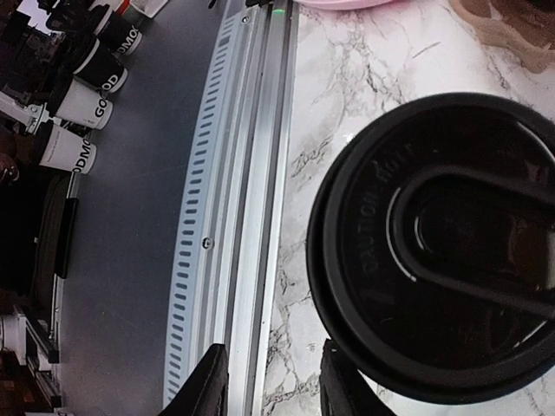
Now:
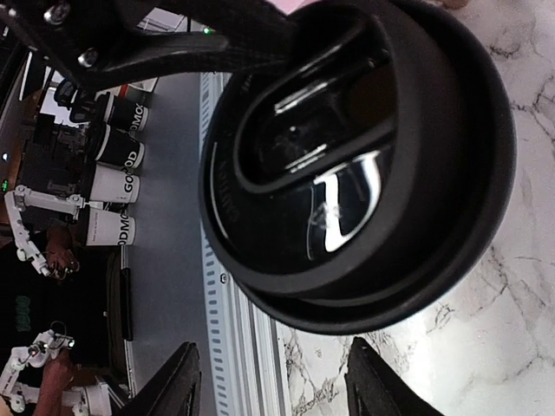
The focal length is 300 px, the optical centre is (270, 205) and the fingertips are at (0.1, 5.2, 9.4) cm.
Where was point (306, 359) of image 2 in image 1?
[295, 350]
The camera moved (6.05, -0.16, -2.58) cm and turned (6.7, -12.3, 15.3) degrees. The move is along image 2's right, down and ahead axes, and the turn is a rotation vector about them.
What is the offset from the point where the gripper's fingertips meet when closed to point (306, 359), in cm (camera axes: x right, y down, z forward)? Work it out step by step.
In image 1: (295, 350)
Lens distortion: large, but it mostly cancels out here
With the camera's turn undone = (295, 350) rotated by (-6.7, 12.3, -15.3) degrees = (414, 383)
Disparity in x = 414 - 306 = 108 px
Pixels from centre = 414 - 270 = 144 px
Depth = (focal length * move right - pixels from centre * move ahead) / disparity = (300 * 6.05 - 144 * (-2.58)) / 108 = (1815 - (-371.52)) / 108 = 2186.52 / 108 = 20.2 cm
Right of the camera: about 2.7 cm
Down from the camera: about 11.4 cm
Offset = (right, down, depth) - fingertips = (2.7, 11.4, 20.2) - (0.1, 5.2, 9.4) = (2.6, 6.2, 10.8) cm
Between the fingers? no
